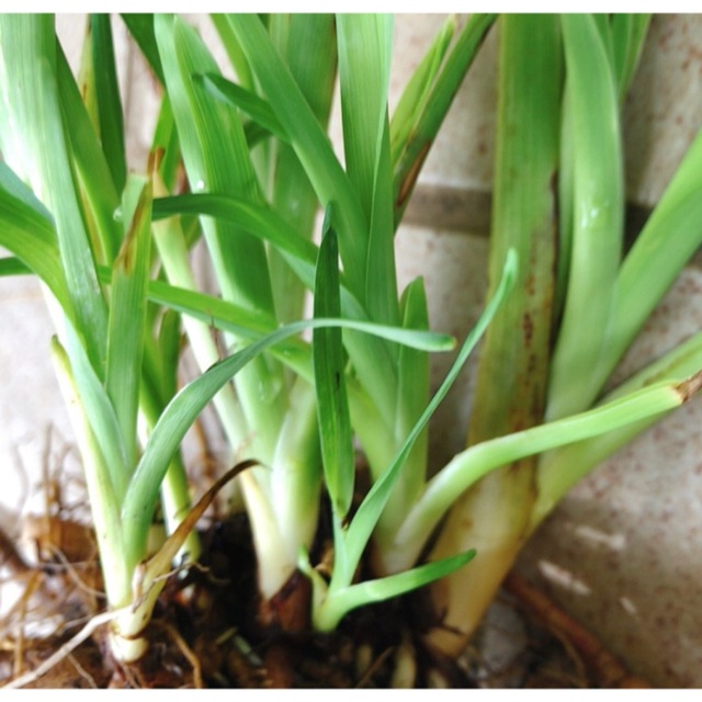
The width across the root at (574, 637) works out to 8 millimetres.
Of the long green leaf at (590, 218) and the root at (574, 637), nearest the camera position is the long green leaf.
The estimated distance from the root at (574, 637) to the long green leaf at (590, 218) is 134 millimetres.
